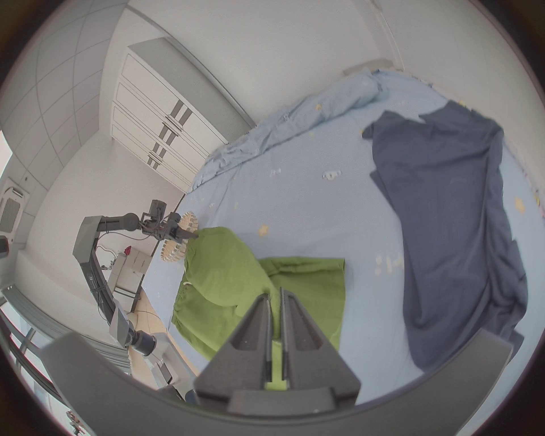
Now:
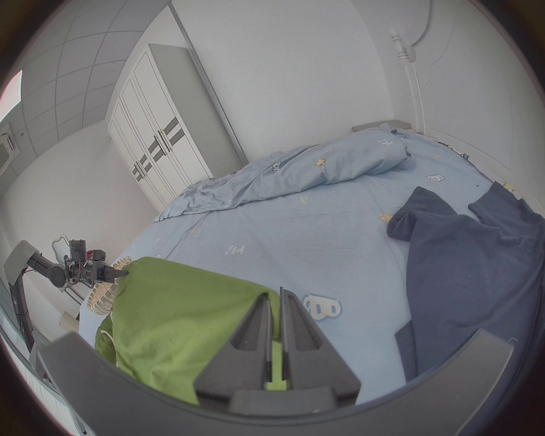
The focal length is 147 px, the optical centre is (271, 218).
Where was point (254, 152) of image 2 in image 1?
[259, 112]
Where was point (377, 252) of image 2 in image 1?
[357, 146]
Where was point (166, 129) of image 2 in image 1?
[173, 113]
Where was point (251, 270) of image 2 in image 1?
[290, 175]
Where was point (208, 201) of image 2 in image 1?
[237, 156]
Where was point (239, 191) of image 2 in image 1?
[263, 140]
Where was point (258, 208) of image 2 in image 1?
[281, 147]
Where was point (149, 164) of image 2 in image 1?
[163, 150]
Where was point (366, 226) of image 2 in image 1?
[351, 137]
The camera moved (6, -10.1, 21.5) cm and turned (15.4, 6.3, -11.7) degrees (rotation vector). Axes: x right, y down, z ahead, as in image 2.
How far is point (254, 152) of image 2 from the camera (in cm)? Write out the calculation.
Match in image 1: (259, 112)
Lens distortion: too large to triangulate
Depth by eye ≈ 152.1 cm
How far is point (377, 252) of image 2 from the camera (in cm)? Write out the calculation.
Match in image 1: (357, 146)
Lens distortion: too large to triangulate
Depth by eye ≈ 19.3 cm
